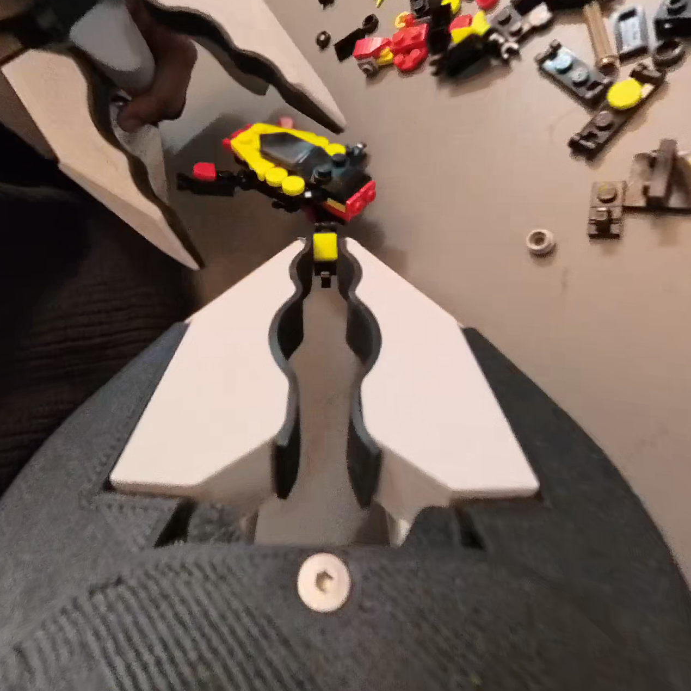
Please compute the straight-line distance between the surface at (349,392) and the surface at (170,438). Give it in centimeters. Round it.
around 11cm
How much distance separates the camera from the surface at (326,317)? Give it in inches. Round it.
around 7in
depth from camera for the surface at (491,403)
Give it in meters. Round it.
around 0.08m
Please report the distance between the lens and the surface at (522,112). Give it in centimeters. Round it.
around 14cm
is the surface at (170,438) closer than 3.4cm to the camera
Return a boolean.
false
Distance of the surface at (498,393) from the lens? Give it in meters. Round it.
around 0.08m
